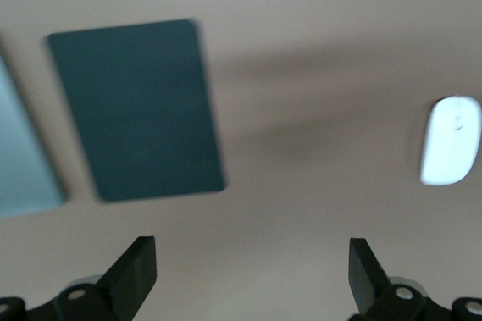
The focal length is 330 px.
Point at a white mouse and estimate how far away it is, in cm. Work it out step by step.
Pixel: (454, 126)
Edge pixels: (425, 137), (479, 146)
Size in the image = √((479 - 425)² + (146 - 137)²) = 55 px
Real size ≈ 6.3 cm
Distance = focal length · real size / size in the image = 330 · 6.3 / 55 = 37.8 cm
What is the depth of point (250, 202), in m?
0.422
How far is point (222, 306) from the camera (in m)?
0.483
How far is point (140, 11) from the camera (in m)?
0.337
